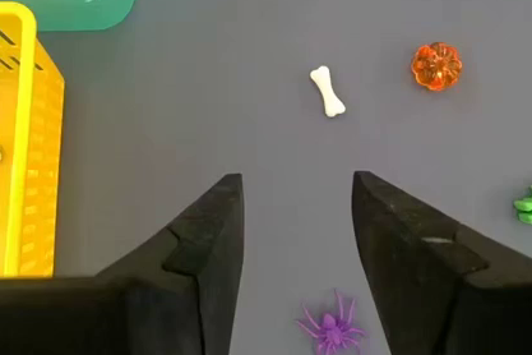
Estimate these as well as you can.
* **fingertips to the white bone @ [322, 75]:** 0.9 inches to the right, 0.3 inches up, 4.1 inches forward
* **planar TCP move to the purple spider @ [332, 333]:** 1.0 inches to the right, 4.0 inches down
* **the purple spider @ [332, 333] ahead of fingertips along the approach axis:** 2.0 inches
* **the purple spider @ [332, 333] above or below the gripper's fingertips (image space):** below
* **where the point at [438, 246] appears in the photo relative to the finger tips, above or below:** below
